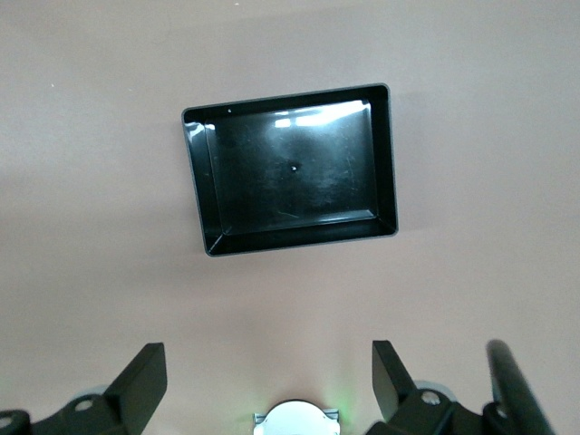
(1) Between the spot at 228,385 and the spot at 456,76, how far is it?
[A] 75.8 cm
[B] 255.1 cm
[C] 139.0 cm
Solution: [A] 75.8 cm
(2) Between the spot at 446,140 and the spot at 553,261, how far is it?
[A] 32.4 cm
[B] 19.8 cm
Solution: [A] 32.4 cm
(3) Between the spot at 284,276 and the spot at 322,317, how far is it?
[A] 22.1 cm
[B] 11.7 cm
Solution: [B] 11.7 cm
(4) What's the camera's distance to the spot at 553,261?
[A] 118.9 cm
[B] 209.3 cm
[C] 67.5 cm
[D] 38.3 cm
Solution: [C] 67.5 cm
